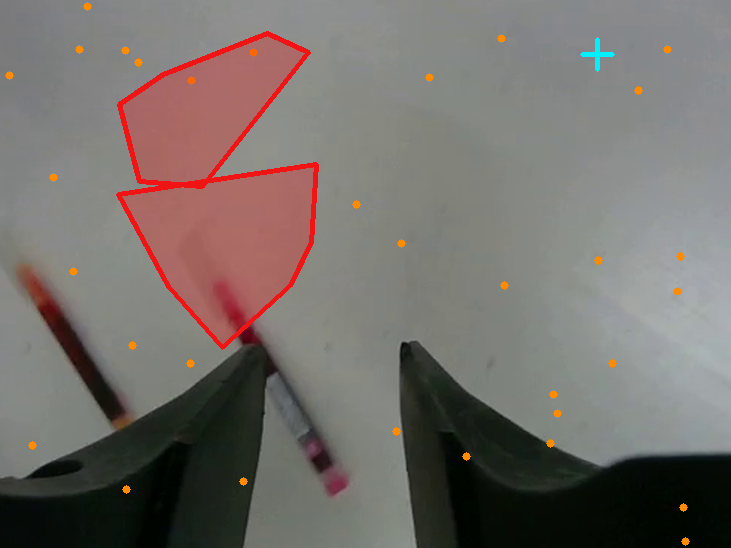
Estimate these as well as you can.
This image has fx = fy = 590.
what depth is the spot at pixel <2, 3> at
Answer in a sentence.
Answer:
The estimated depth of the spot at pixel <2, 3> from the camera is 331mm.
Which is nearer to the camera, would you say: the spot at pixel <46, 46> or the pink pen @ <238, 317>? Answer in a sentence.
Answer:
Depth-wise, of the spot at pixel <46, 46> and the pink pen @ <238, 317>, the nearer is the pink pen @ <238, 317>.
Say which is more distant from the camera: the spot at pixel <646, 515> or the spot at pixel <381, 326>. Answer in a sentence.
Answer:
Ranking the spot at pixel <646, 515> and the spot at pixel <381, 326> by depth, the farther comes out as the spot at pixel <381, 326>.
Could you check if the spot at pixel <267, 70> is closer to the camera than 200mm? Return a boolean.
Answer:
false
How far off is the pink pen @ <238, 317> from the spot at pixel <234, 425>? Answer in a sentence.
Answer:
The 3D distance between the spot at pixel <234, 425> and the pink pen @ <238, 317> comes to 169mm.
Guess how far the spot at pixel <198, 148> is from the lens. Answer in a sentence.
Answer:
Along the camera's viewing axis, the spot at pixel <198, 148> is 289mm out.
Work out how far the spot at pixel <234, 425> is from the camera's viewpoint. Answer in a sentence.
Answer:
The range from the camera to the spot at pixel <234, 425> is 105mm.
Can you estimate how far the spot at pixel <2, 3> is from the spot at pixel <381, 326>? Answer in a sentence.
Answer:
From the spot at pixel <381, 326> to the spot at pixel <2, 3> it is 289mm.
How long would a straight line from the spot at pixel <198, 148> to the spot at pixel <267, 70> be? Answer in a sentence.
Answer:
As the crow flies, the spot at pixel <198, 148> to the spot at pixel <267, 70> is 51mm.
